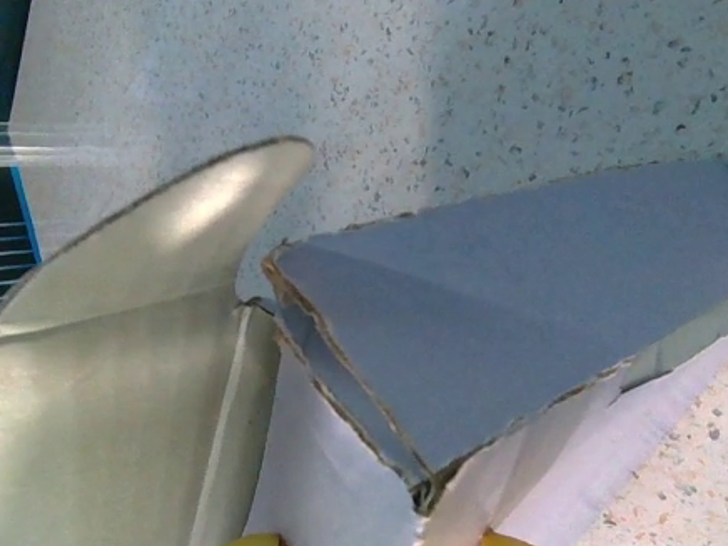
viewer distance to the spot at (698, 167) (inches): 5.8
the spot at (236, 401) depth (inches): 3.3
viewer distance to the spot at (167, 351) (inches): 3.0
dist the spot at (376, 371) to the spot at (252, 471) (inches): 1.2
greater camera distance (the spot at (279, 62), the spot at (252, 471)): spot at (279, 62)
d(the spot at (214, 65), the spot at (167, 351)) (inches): 12.0
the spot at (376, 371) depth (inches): 2.6
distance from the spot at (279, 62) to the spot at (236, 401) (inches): 9.8
